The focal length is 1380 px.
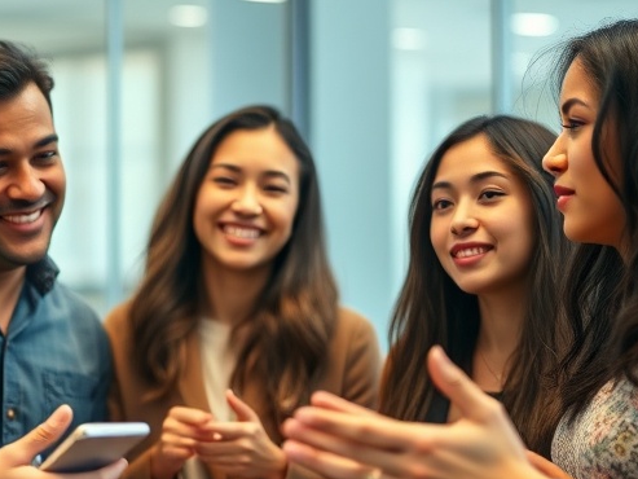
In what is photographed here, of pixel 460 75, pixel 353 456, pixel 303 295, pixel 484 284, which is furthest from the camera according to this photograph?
pixel 460 75

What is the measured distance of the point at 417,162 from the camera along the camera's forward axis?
572 cm

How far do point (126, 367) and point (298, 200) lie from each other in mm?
648

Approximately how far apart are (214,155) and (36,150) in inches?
28.7

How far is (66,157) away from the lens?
20.8 ft

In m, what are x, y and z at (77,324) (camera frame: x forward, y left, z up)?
(3.22, 0.57, -0.20)

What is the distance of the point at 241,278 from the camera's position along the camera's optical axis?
3.56m

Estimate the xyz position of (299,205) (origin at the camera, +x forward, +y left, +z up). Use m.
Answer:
(3.66, 0.05, 0.09)

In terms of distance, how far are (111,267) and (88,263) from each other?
0.36 feet

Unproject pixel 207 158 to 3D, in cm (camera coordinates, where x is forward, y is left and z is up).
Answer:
(364, 29, 21)

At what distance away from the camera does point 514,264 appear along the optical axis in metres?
2.95

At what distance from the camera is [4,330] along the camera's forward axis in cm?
300

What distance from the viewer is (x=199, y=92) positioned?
624cm

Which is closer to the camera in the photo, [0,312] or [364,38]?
[0,312]

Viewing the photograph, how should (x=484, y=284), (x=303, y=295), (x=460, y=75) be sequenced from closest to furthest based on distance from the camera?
(x=484, y=284)
(x=303, y=295)
(x=460, y=75)

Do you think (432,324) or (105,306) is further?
(105,306)

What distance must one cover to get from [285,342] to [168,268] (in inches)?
15.4

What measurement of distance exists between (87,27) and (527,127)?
12.2ft

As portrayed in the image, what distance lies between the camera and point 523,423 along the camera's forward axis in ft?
9.19

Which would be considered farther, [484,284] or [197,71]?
[197,71]

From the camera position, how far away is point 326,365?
341 centimetres

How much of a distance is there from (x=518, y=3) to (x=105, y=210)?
2.15m

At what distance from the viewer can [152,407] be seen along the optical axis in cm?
336
